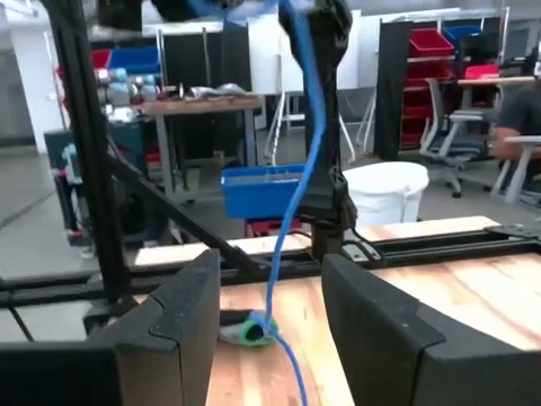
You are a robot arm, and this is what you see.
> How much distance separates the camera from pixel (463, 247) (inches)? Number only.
26.4
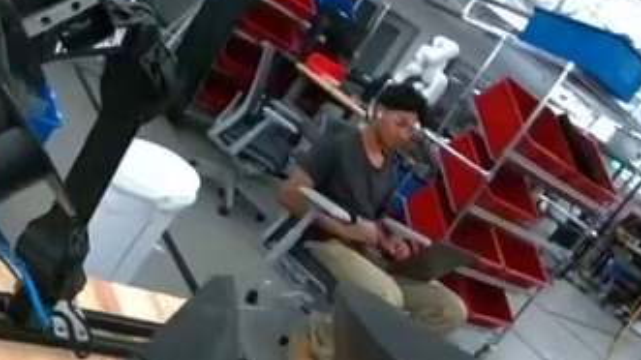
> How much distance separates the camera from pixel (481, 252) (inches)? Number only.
143.7
